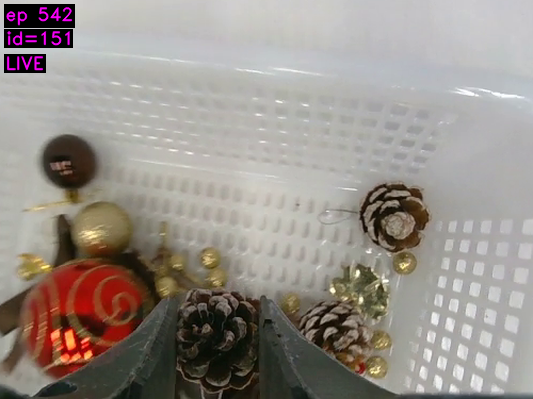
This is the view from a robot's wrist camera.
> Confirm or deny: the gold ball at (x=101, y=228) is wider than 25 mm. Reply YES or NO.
YES
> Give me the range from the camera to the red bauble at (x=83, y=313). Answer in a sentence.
The estimated depth of the red bauble at (x=83, y=313) from the camera is 230 mm.
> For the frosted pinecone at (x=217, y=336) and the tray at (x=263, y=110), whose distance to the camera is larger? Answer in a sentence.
In terms of distance to the camera, between the frosted pinecone at (x=217, y=336) and the tray at (x=263, y=110) the larger belongs to the tray.
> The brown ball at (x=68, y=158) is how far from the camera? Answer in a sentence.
The distance from the camera to the brown ball at (x=68, y=158) is 273 mm.
